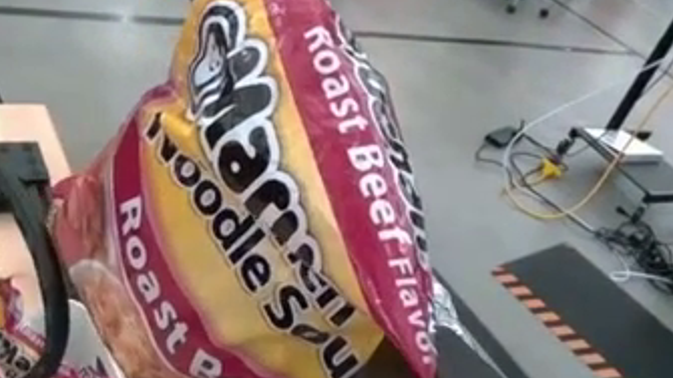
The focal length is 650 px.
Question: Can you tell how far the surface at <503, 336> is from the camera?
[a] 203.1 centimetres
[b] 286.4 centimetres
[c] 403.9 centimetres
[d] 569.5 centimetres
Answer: [a] 203.1 centimetres

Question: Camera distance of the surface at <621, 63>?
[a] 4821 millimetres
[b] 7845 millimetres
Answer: [a] 4821 millimetres

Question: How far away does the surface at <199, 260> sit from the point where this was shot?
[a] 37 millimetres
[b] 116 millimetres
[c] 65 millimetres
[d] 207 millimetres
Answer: [b] 116 millimetres

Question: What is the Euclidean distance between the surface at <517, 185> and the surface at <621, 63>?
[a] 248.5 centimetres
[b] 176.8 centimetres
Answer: [a] 248.5 centimetres

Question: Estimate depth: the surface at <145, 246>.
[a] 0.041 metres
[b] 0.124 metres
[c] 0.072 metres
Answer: [b] 0.124 metres

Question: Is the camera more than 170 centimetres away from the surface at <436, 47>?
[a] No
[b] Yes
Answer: [b] Yes

